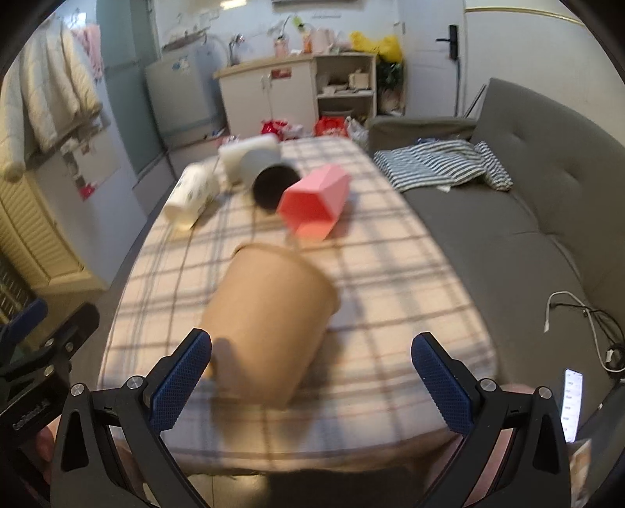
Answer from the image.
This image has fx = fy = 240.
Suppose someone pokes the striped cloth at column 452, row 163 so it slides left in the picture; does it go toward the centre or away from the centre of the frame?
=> Toward the centre.
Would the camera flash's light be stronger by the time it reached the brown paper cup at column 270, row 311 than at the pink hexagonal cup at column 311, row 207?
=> Yes.
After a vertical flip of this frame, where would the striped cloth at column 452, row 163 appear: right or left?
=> Right.
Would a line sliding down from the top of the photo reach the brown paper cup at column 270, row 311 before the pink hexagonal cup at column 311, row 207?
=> No.
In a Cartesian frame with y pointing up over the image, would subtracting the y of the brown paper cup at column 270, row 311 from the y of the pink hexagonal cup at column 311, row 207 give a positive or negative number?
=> Positive.
